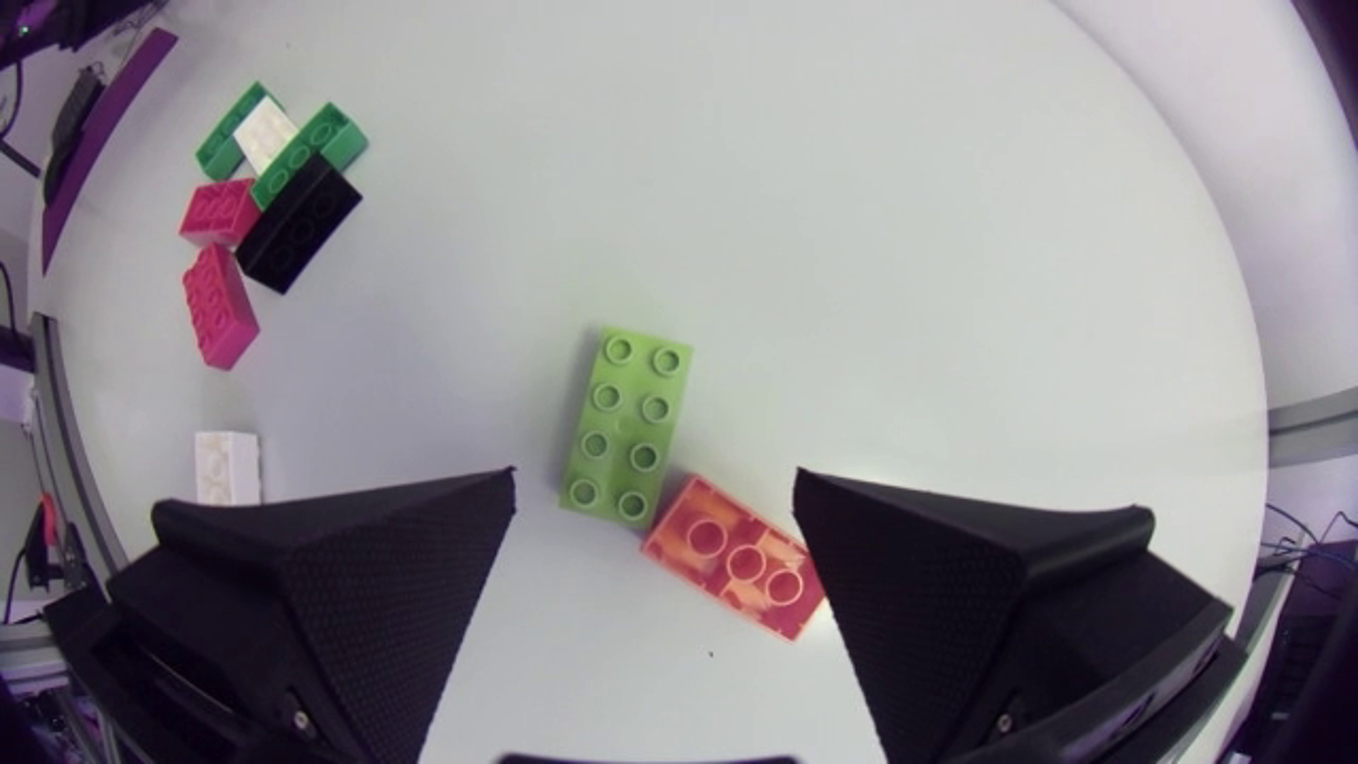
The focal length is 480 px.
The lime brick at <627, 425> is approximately 3.1 cm in width.
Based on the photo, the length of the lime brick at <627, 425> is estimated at 6.2 cm.
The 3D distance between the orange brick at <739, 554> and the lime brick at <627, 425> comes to 5.6 cm.
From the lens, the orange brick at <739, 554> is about 14.7 cm away.
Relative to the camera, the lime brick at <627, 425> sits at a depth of 15.4 cm.
